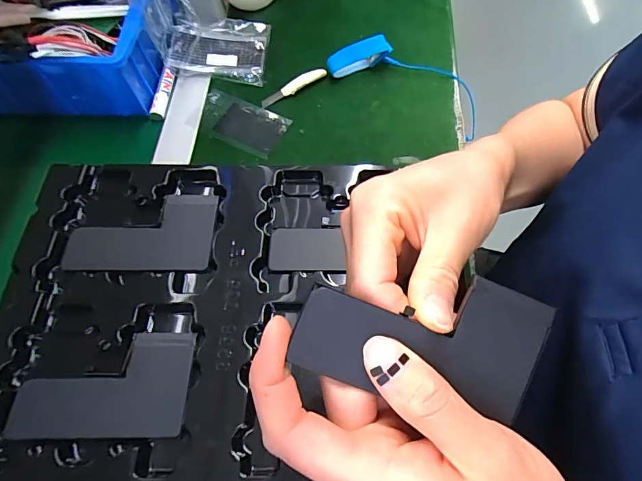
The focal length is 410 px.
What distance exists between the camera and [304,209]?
0.982 feet

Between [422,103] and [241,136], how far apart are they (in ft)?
0.693

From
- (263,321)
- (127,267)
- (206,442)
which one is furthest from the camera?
(127,267)

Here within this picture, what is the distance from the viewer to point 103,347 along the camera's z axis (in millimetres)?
256

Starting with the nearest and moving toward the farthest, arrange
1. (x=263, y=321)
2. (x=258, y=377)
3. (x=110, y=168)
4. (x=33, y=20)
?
1. (x=258, y=377)
2. (x=263, y=321)
3. (x=110, y=168)
4. (x=33, y=20)

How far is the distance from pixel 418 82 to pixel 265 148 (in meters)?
0.201

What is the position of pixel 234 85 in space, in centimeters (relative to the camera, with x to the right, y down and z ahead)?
(-10.1, -18.3, 49.2)

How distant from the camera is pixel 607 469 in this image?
0.636 feet

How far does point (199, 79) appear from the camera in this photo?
0.495 m

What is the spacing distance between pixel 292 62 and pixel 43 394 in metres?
0.419

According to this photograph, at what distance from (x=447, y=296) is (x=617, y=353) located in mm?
107

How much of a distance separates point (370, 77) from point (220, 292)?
348 mm

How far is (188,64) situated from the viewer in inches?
19.44

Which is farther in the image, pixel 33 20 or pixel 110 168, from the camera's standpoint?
pixel 33 20

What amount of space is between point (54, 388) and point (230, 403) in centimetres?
10.4

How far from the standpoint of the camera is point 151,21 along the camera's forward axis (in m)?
0.471

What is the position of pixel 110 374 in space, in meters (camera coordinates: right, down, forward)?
(-0.122, 0.079, 0.251)

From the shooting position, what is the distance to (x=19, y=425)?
241mm

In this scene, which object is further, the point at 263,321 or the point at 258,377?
the point at 263,321

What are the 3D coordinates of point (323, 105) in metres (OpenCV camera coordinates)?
(0.004, -0.158, 0.476)

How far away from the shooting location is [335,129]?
461 millimetres

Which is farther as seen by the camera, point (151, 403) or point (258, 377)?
point (151, 403)

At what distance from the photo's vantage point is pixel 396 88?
484mm
